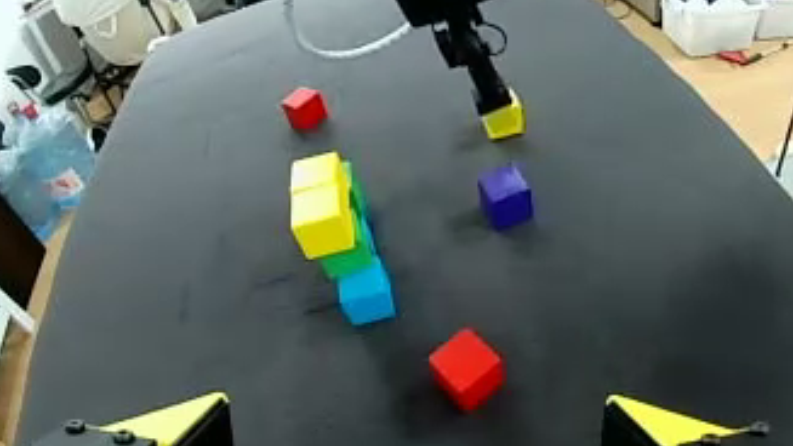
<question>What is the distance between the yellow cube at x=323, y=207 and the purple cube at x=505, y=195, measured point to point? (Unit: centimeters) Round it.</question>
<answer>13</answer>
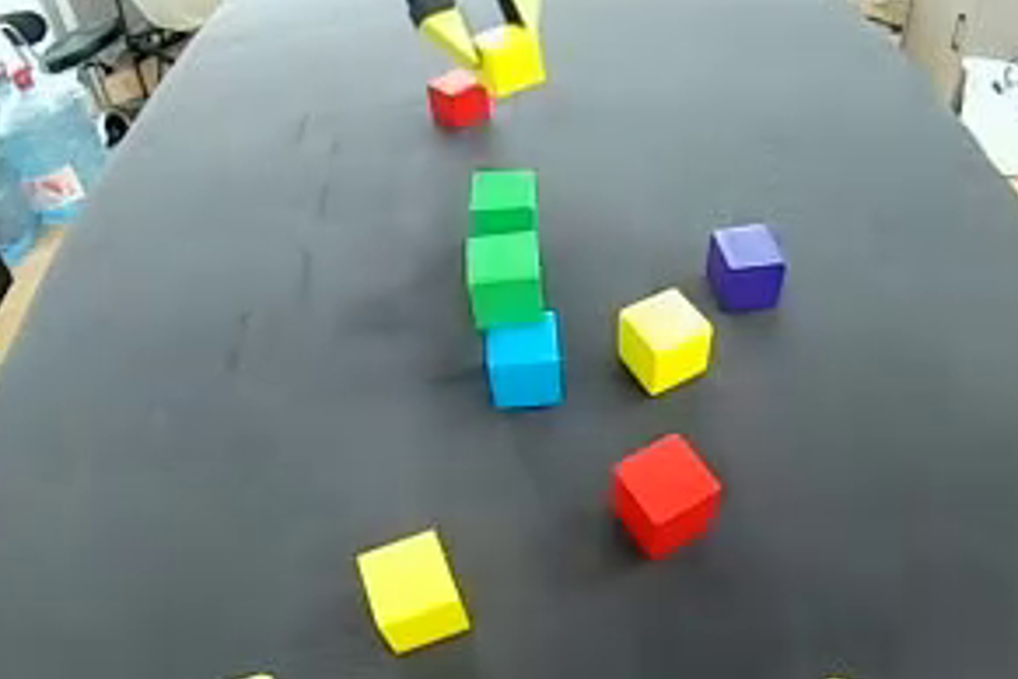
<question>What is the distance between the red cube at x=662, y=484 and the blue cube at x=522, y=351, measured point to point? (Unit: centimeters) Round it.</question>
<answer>9</answer>
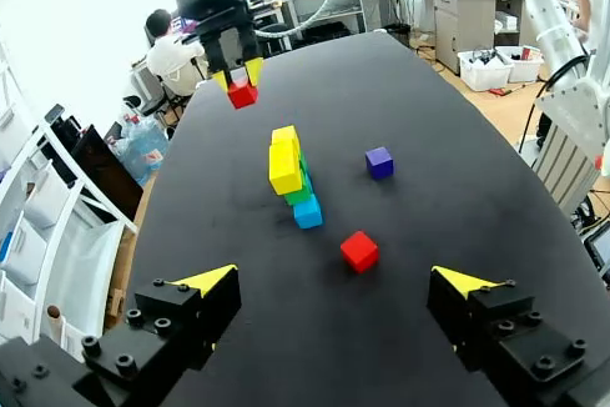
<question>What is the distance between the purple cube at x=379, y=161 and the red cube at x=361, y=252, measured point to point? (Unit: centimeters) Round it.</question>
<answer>14</answer>
